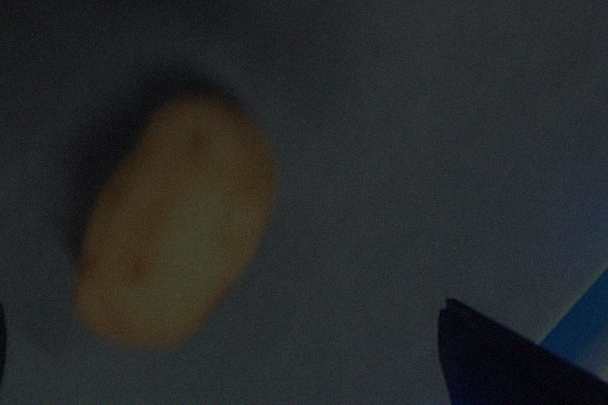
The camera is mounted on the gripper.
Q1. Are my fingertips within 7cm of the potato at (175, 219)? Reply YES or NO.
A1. NO.

